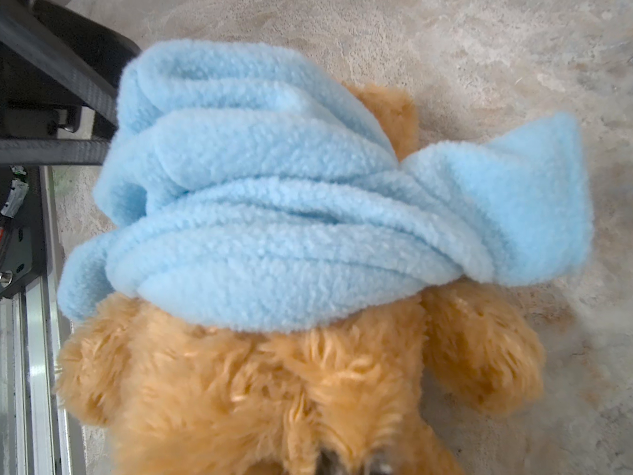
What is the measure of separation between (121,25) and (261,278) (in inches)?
16.98

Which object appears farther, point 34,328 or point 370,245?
point 34,328

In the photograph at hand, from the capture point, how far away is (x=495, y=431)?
13.8 centimetres

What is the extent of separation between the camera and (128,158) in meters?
0.09

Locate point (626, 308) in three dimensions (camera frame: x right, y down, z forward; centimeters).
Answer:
(14.3, 3.0, 13.0)

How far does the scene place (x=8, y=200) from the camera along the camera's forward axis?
34.3 centimetres

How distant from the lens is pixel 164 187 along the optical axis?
3.39 inches

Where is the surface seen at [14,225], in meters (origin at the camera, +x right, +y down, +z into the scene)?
(-0.296, -0.010, 0.344)

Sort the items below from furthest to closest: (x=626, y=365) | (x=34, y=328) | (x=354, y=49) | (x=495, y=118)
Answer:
(x=34, y=328)
(x=354, y=49)
(x=495, y=118)
(x=626, y=365)

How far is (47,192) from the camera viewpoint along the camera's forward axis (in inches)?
14.06

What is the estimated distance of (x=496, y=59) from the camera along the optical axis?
7.52 inches

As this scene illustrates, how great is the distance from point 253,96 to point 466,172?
0.210 ft

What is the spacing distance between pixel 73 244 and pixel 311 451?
332 mm

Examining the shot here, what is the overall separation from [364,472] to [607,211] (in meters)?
0.17

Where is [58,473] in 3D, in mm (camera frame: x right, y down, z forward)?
(-196, 169, 248)

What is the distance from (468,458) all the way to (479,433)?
0.01 metres

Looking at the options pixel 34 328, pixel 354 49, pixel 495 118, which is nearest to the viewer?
pixel 495 118

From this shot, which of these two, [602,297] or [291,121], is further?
[602,297]

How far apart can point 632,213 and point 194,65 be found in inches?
7.62

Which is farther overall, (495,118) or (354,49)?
(354,49)

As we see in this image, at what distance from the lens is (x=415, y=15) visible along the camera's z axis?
0.23m

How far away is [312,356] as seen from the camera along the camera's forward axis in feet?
0.26

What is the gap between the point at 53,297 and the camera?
30.5 centimetres
